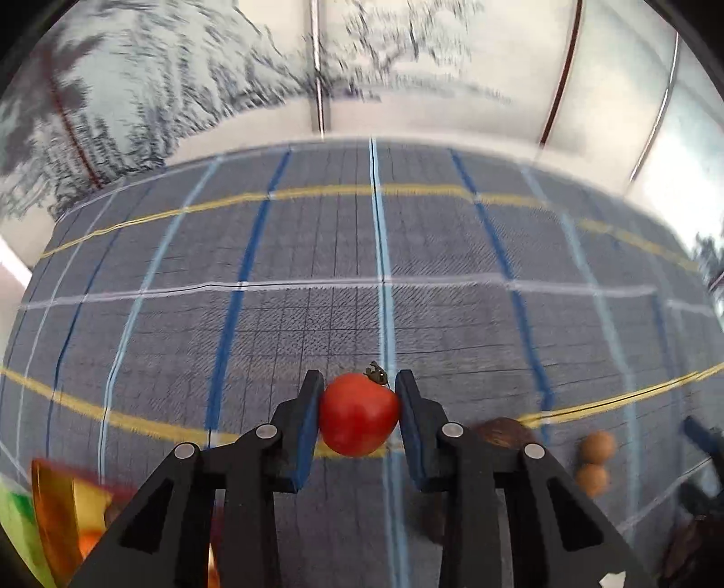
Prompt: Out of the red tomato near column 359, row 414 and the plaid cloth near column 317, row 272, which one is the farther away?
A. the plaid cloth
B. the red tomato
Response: A

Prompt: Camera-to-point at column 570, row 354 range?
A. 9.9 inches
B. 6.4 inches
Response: B

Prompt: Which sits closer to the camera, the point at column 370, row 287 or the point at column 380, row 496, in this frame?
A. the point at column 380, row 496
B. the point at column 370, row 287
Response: A

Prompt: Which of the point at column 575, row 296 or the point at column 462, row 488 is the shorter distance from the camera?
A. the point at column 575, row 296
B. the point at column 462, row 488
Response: B

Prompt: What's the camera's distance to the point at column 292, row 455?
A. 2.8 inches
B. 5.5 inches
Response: A

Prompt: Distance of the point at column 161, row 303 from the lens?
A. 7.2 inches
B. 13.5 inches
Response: A

